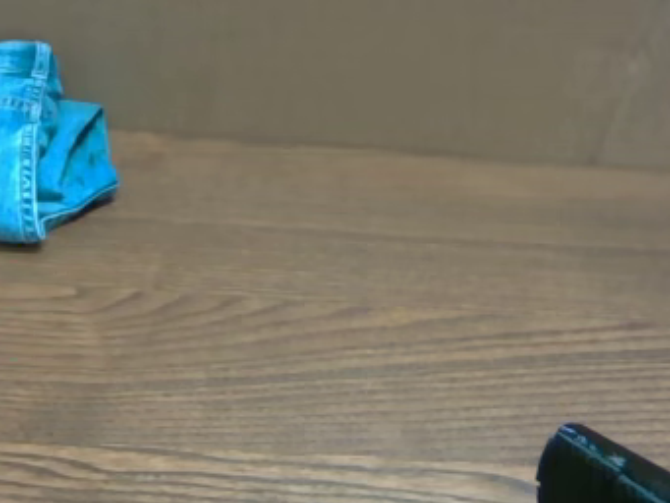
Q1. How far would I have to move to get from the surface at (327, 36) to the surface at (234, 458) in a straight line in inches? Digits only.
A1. 15.5

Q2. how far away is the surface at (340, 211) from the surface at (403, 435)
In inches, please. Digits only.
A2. 8.9

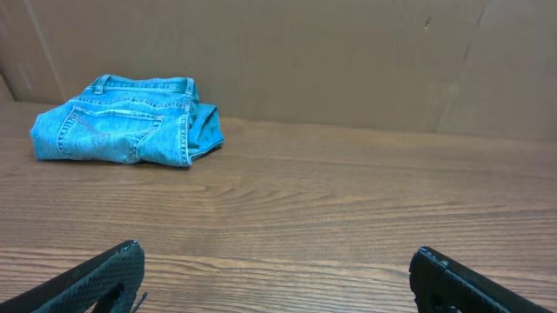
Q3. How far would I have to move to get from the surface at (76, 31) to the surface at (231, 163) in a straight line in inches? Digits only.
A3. 15.8

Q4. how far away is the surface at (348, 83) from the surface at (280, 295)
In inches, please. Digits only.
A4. 17.4

